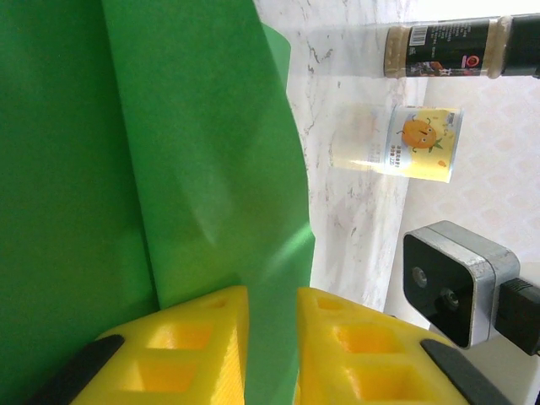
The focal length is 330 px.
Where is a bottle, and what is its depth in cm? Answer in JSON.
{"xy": [492, 48], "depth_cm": 21.8}
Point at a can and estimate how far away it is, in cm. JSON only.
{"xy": [423, 137], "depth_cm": 31.0}
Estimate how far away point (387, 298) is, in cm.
66.8
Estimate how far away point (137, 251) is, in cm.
6.9
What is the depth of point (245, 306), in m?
0.084
